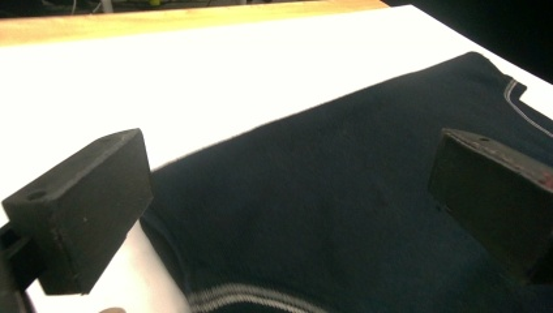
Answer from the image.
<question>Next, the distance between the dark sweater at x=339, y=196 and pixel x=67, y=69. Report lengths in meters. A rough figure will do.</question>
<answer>Straight line: 0.28 meters.</answer>
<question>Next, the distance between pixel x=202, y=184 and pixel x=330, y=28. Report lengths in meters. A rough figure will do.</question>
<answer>Straight line: 0.38 meters.</answer>
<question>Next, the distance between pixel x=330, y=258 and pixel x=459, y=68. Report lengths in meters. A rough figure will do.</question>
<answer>Straight line: 0.37 meters.</answer>
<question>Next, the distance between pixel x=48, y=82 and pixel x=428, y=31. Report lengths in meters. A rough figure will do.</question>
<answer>Straight line: 0.60 meters.</answer>
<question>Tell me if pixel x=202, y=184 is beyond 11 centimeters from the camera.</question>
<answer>yes</answer>
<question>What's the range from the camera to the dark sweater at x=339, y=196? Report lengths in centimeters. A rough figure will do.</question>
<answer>Maybe 23 centimeters.</answer>
